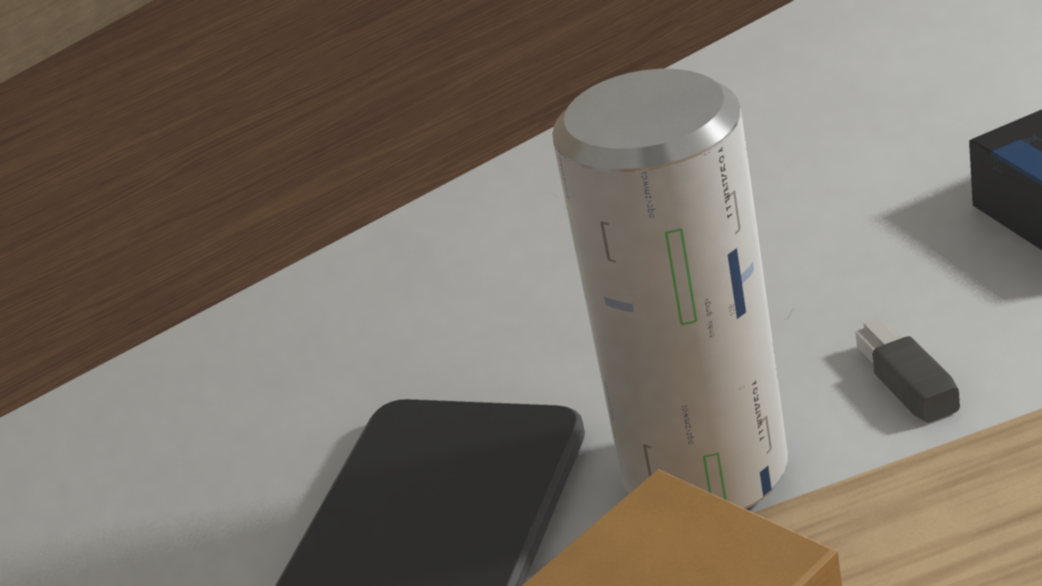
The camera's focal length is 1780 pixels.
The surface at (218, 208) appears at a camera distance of 98.3 in.
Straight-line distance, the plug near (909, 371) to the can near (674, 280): 4.7 in.
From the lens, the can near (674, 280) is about 19.5 in away.
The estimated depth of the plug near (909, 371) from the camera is 22.6 in.
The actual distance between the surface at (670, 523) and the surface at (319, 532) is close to 5.5 in.
